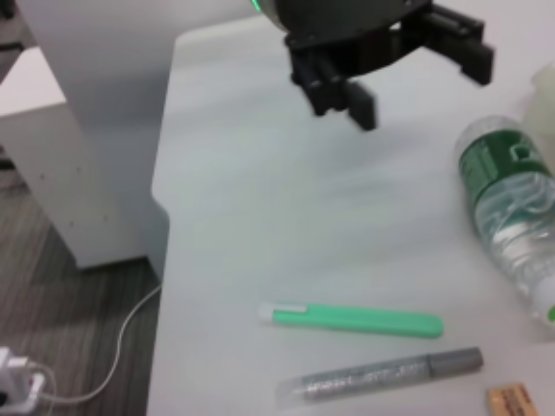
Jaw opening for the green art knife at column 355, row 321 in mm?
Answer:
17 mm
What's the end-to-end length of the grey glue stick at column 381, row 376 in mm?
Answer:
131 mm
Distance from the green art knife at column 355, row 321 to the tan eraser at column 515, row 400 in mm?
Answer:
107 mm
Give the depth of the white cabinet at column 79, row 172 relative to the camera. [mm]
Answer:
1377 mm
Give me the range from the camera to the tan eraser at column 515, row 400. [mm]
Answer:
300 mm
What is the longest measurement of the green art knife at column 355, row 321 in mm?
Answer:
129 mm
